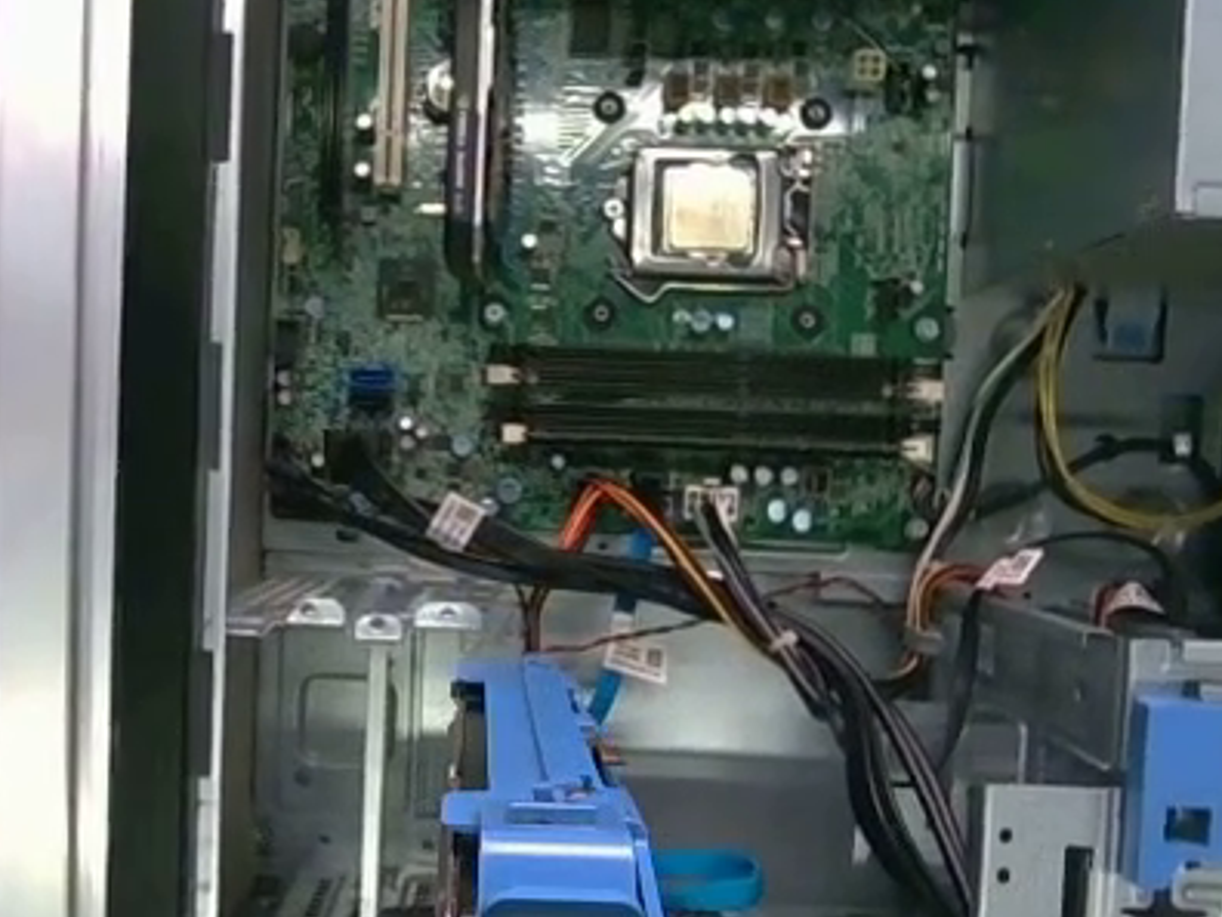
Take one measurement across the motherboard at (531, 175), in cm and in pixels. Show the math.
Actual size ≈ 24.5 cm
Edges: (286, 164), (952, 195)
Apparent size = √((952 - 286)² + (195 - 164)²) = 667 px
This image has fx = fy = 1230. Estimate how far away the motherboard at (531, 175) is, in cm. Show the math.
Depth = focal length × actual size / apparent size = 1230 × 24.5 / 667 = 45.2 cm
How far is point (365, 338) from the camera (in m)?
0.455
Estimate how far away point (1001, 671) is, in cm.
37.9
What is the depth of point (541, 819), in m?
0.146
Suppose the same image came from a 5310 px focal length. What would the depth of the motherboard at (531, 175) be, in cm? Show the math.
Depth = focal length × actual size / apparent size = 5310 × 24.5 / 667 = 195.0 cm
